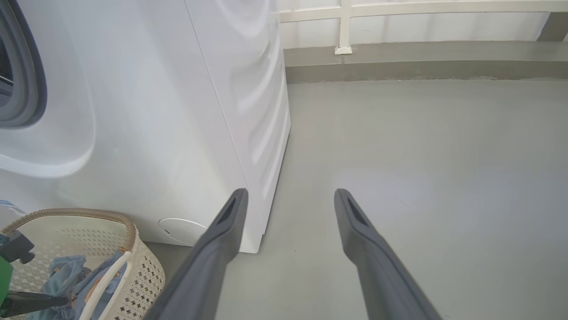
From where this photo was taken, how far away is the spot at pixel (442,132)? (in meters) Reply in plain English.
Answer:
The depth of the spot at pixel (442,132) is 0.591 meters.
From where this photo was taken, how far away is the spot at pixel (317,77)? (in meters) Reply in plain English.
Answer:
The depth of the spot at pixel (317,77) is 0.895 meters.
From where this photo was taken, how far away is the spot at pixel (57,196)? (in meters) Reply in plain English.
Answer:
The depth of the spot at pixel (57,196) is 0.353 meters.
From where this photo was taken, how far away is the spot at pixel (468,66)? (in meters) Reply in plain English.
Answer:
The depth of the spot at pixel (468,66) is 0.764 meters.
From where this photo was taken, how far away is the spot at pixel (209,143)? (in meters) Reply in plain English.
Answer:
The depth of the spot at pixel (209,143) is 0.221 meters.
